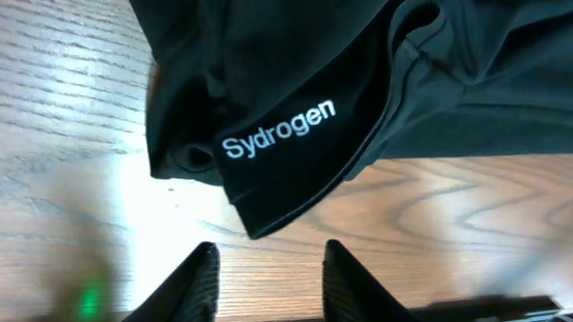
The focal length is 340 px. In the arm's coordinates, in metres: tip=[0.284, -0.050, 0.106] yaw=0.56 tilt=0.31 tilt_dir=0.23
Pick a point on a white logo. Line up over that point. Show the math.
White logo: pixel (237, 147)
Where the gripper would land: (224, 158)
Error right in the picture: about 0.007 m
Error up in the picture: about 0.003 m
Picture right, in the arm's axes = (cos(yaw), sin(yaw)) = (cos(0.56), sin(0.56)) = (0.847, 0.531)
Picture up, in the arm's axes = (-sin(yaw), cos(yaw)) = (-0.531, 0.847)
Move = error right * picture right + error up * picture up = 0.007 * (0.847, 0.531) + 0.003 * (-0.531, 0.847) = (0.004, 0.006) m
Goal = tip + move = (0.284, -0.050) + (0.004, 0.006) = (0.288, -0.044) m
Length of the move = sqrt(0.004^2 + 0.006^2) = 0.007 m
Lined up before moving (within 0.02 m)? 0.007 < 0.02, so yes
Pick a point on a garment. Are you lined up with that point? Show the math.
Garment: pixel (346, 59)
Where the gripper would land: (224, 158)
Error right in the picture: about 0.060 m
Error up in the picture: about 0.031 m
Picture right, in the arm's axes = (cos(yaw), sin(yaw)) = (cos(0.56), sin(0.56)) = (0.847, 0.531)
Picture up, in the arm's axes = (-sin(yaw), cos(yaw)) = (-0.531, 0.847)
Move = error right * picture right + error up * picture up = 0.060 * (0.847, 0.531) + 0.031 * (-0.531, 0.847) = (0.034, 0.058) m
Goal = tip + move = (0.284, -0.050) + (0.034, 0.058) = (0.318, 0.008) m
Length of the move = sqrt(0.034^2 + 0.058^2) = 0.067 m
Lined up (within 0.02 m)? 0.067 >= 0.02, so no
